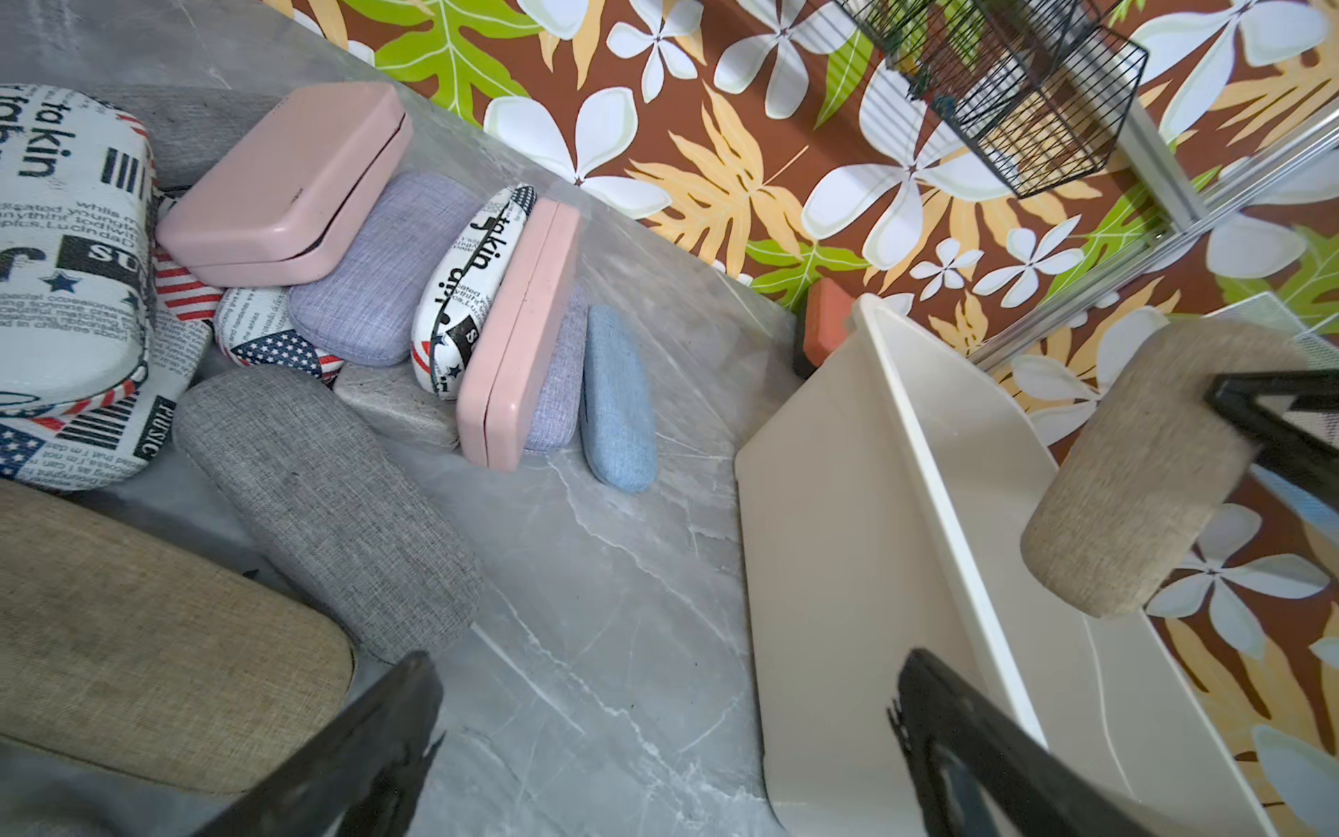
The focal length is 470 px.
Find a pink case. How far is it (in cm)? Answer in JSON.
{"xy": [262, 224], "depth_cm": 21.3}
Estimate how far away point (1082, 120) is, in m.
0.536
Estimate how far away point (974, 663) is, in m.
0.196
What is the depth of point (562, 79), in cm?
50.1
